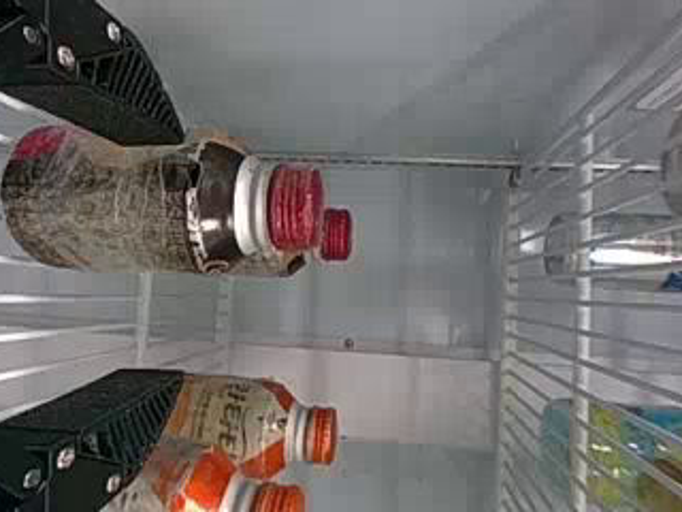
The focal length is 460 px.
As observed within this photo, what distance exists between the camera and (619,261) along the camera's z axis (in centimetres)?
29.8

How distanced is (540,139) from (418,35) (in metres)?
0.19

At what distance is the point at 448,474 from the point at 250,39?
16.42 inches

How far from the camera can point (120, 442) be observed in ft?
0.43

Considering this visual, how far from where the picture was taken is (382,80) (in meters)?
0.29

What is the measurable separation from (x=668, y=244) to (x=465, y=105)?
0.523 ft

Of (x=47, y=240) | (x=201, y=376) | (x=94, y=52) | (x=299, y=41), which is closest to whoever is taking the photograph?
(x=94, y=52)

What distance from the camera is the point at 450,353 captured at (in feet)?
1.53

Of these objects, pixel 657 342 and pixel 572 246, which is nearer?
pixel 572 246

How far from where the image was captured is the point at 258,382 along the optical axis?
0.33 metres

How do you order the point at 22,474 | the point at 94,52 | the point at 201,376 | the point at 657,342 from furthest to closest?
the point at 657,342, the point at 201,376, the point at 94,52, the point at 22,474

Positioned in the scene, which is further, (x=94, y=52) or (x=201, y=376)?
(x=201, y=376)

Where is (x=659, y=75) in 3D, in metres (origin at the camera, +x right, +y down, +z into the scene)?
(0.138, -0.078, 0.198)

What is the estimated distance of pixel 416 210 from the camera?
47.7 centimetres

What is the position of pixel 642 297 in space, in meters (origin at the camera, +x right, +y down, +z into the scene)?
(0.297, 0.041, 0.450)

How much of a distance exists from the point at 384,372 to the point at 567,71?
306mm

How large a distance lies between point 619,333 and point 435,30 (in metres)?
0.37

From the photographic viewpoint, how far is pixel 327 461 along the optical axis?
31.0cm

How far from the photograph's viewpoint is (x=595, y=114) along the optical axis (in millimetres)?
307

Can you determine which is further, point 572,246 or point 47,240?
point 572,246

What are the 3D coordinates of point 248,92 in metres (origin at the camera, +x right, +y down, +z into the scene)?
(-0.063, -0.112, 0.316)

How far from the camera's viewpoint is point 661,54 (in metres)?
0.23

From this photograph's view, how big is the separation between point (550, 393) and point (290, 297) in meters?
0.27
